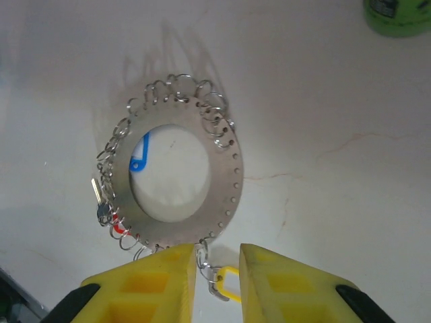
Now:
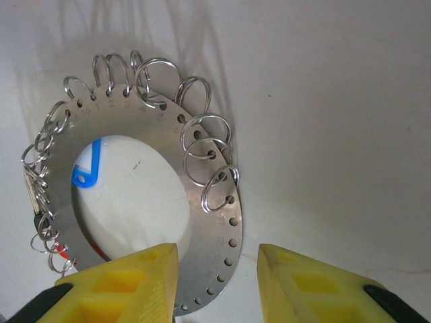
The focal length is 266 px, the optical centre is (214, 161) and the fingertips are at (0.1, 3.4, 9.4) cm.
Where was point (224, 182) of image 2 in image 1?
[226, 132]
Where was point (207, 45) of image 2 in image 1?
[208, 65]
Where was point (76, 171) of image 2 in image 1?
[132, 161]
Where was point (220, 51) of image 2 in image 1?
[215, 65]
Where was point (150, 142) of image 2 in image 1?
[180, 123]
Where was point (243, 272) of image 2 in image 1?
[247, 191]
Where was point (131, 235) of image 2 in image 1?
[171, 195]
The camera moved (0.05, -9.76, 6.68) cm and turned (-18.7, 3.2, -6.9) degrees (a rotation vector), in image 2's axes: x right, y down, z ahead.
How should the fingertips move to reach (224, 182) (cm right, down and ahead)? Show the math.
Same point in image 1: (226, 132)
Lens distortion: small
Without the rotation = (226, 132) rotated by (18.7, -3.2, 6.9) degrees = (221, 39)
Parallax in y = 39 - 182 = -143 px
Pixels from centre = 39 - 161 = -122 px
Depth = (focal length * move down - pixels from centre * move ahead) / parallax = (266 * (-9.76) - (-122) * 6.68) / (-143) = (-2596.16 - (-814.96)) / (-143) = -1781.2 / (-143) = 12.5 cm
Right of the camera = (x - centre x) * depth / focal length = (224 - 214) * 12.5 / 266 = 0.5 cm
Down from the camera = (y - centre y) * depth / focal length = (182 - 161) * 12.5 / 266 = 1.0 cm
Offset = (right, down, depth) - fingertips = (0.5, 1.0, 12.5) - (0.1, 3.4, 9.4) = (0.4, -2.4, 3.1) cm
Between the fingers? no
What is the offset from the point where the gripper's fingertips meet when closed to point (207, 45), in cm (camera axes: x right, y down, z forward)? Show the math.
Same point in image 1: (208, 65)
Lens distortion: small
Without the rotation = (208, 65) rotated by (18.7, -3.2, 6.9) degrees = (210, -52)
Parallax in y = -52 - 45 = -97 px
Pixels from centre = -52 - 161 = -213 px
Depth = (focal length * move down - pixels from centre * move ahead) / parallax = (266 * (-9.76) - (-213) * 6.68) / (-97) = (-2596.16 - (-1422.84)) / (-97) = -1173.32 / (-97) = 12.1 cm
Right of the camera = (x - centre x) * depth / focal length = (207 - 214) * 12.1 / 266 = -0.3 cm
Down from the camera = (y - centre y) * depth / focal length = (45 - 161) * 12.1 / 266 = -5.3 cm
Offset = (right, down, depth) - fingertips = (-0.3, -5.3, 12.1) - (0.1, 3.4, 9.4) = (-0.4, -8.7, 2.7) cm
Between the fingers? no
